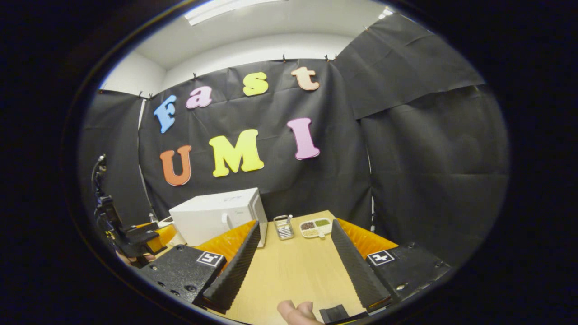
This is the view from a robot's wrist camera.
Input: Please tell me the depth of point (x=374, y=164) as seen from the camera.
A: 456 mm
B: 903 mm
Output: B
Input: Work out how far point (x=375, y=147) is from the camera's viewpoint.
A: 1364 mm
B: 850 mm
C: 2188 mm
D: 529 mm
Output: B
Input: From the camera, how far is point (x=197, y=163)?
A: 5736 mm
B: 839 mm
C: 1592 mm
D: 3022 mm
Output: B
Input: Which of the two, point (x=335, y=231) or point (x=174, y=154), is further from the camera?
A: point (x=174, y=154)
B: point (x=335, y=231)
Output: A
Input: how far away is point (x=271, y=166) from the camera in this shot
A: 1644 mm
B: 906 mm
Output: B
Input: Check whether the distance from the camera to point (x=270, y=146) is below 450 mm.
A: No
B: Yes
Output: A
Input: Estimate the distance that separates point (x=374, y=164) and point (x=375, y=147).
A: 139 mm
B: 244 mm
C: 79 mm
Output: A
